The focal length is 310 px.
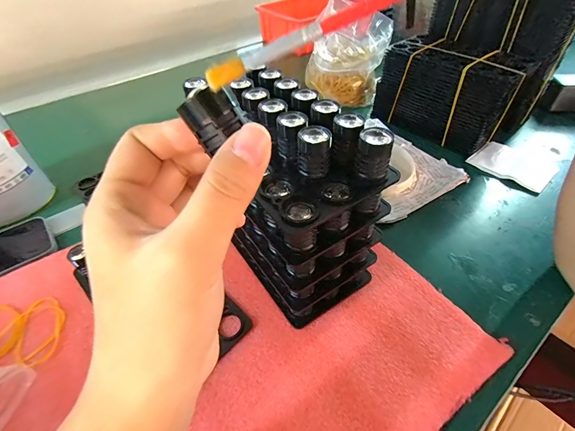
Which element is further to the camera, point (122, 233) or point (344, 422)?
point (344, 422)

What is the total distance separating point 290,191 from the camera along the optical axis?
8.66 inches

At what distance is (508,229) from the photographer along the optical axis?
0.378 meters

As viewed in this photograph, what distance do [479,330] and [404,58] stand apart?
0.400 m

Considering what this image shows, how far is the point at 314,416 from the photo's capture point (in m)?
0.240

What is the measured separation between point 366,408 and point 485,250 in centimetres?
23.2

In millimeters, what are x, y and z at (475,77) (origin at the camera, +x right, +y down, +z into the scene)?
(254, -187, 414)

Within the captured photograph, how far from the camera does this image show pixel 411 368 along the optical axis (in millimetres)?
261

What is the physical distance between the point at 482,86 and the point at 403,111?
0.120 m

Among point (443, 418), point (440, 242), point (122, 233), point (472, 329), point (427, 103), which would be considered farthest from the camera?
point (427, 103)

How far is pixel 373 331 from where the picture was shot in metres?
0.286

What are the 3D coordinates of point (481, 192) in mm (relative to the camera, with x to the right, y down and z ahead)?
(264, -31, 419)

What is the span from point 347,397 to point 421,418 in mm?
56

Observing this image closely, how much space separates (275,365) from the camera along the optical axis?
269 mm

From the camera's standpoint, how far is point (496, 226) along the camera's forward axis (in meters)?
0.382

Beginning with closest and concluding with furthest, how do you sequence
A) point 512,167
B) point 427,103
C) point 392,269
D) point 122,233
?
point 122,233 → point 392,269 → point 512,167 → point 427,103

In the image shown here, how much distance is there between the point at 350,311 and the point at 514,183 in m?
0.312

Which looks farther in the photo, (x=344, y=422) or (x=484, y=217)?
(x=484, y=217)

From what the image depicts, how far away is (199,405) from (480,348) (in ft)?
0.798

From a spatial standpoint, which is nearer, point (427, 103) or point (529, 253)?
point (529, 253)

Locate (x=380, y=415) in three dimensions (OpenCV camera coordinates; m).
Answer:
(0.072, 0.155, 0.237)

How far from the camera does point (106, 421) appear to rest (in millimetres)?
111

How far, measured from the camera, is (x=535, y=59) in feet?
1.472
